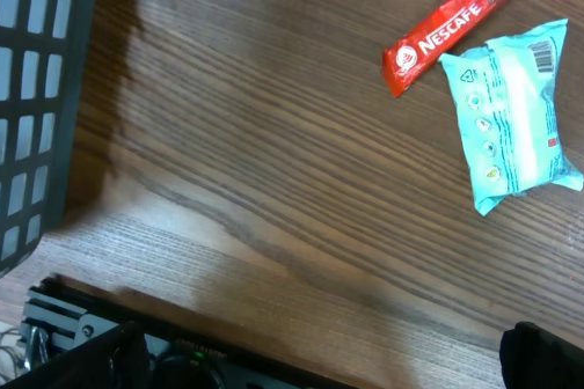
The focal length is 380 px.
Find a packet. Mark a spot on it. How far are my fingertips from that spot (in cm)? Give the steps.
Where the fingertips would meet: at (326, 341), depth: about 9.5 cm
Packet: at (503, 73), depth: about 24.6 cm
Forward = object depth - fingertip depth = 24.6 - 9.5 = 15.1 cm
Right of the fingertips: about 11.5 cm
Down from the fingertips: about -12.3 cm
Straight-line distance = sqrt(forward^2 + right^2 + down^2) = sqrt(15.1^2 + 11.5^2 + (-12.3)^2) = 22.6 cm
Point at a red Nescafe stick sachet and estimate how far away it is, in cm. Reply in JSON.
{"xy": [415, 52], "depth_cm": 26.8}
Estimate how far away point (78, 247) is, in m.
0.322
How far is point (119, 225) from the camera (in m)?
0.316
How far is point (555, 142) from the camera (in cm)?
25.1
